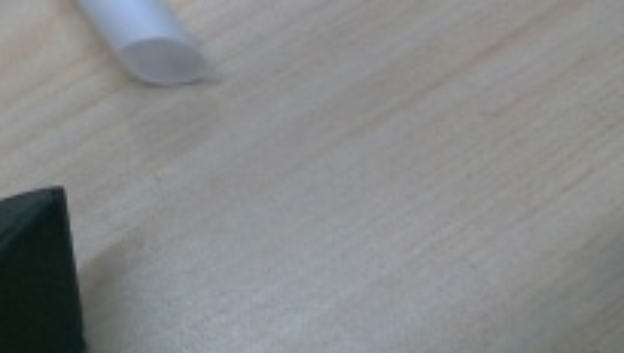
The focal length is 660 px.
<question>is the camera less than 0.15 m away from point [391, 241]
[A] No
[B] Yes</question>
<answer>[B]</answer>
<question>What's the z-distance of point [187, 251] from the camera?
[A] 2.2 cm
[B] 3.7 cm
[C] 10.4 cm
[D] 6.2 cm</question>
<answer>[C]</answer>
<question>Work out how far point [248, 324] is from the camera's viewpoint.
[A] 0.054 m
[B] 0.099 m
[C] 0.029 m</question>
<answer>[B]</answer>
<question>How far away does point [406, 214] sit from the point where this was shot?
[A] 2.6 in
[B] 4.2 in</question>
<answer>[B]</answer>
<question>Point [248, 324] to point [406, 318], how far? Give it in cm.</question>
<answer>2.4 cm.</answer>
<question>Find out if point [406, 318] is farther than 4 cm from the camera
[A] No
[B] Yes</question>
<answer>[B]</answer>
